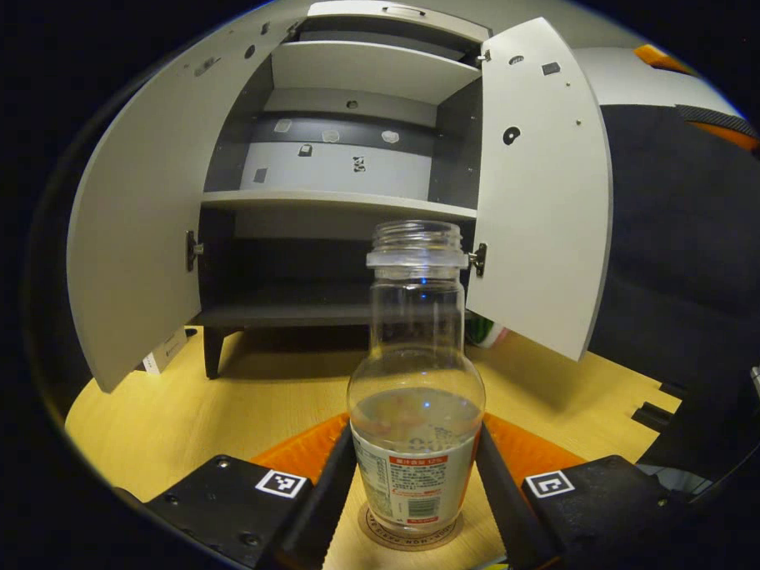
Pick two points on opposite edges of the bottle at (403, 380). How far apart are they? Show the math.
Actual size ≈ 5.9 cm
Edge pixels: (350, 380), (482, 380)
Apparent size = 482 − 350 = 132 px
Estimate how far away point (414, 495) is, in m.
0.097
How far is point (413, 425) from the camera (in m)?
0.095
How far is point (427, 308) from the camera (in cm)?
10.2
